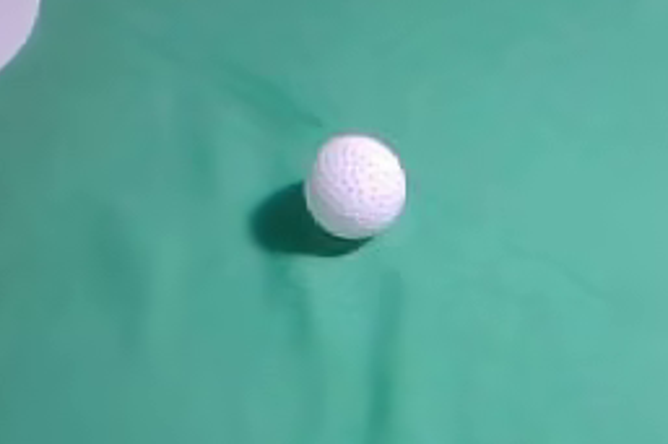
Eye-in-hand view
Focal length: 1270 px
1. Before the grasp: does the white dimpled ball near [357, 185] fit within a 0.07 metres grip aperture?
Yes.
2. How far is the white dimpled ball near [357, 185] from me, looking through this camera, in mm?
Maybe 494 millimetres.
